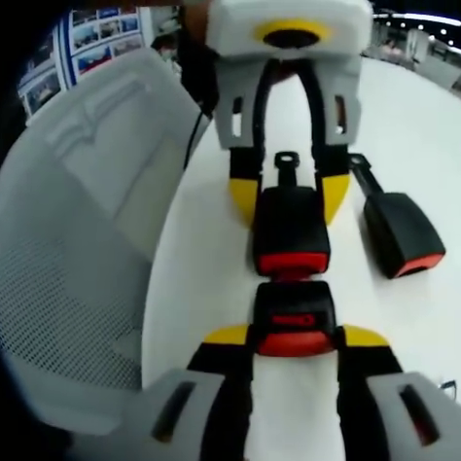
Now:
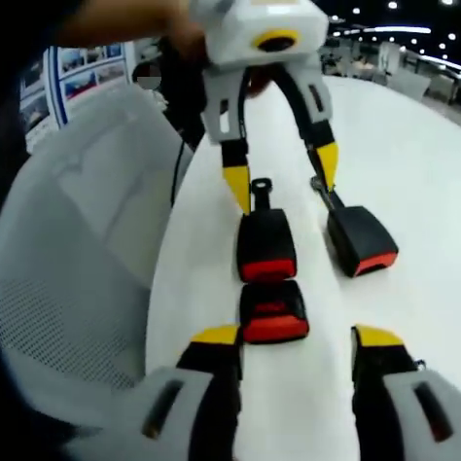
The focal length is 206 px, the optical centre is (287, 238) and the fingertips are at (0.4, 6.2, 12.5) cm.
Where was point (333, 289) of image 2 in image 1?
[368, 290]
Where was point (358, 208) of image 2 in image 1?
[400, 196]
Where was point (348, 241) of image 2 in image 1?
[393, 237]
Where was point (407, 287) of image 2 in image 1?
[449, 293]
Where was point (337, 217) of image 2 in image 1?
[379, 206]
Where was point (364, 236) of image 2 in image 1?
[409, 233]
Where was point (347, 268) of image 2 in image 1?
[387, 267]
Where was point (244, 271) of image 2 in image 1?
[261, 263]
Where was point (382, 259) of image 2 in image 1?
[428, 260]
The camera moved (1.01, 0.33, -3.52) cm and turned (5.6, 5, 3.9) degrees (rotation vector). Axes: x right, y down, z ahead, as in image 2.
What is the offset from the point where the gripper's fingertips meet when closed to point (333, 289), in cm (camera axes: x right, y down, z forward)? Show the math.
Match in image 1: (368, 290)
Lens distortion: too large to triangulate
Estimated depth ≈ 17.6 cm
Right of the camera ≈ 4.0 cm
Down from the camera ≈ 4.5 cm
From the fingertips = (right, down, depth) − fingertips = (4.0, 4.5, 17.6) − (0.4, 6.2, 12.5) = (3.6, -1.7, 5.1) cm
Between the fingers? no
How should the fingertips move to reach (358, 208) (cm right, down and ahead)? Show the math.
Match in image 1: (400, 196)
Lens distortion: too large to triangulate
Estimated depth ≈ 20.7 cm
Right of the camera ≈ 7.4 cm
Down from the camera ≈ -3.1 cm
From the fingertips = (right, down, depth) − fingertips = (7.4, -3.1, 20.7) − (0.4, 6.2, 12.5) = (7.0, -9.3, 8.2) cm
Between the fingers? no
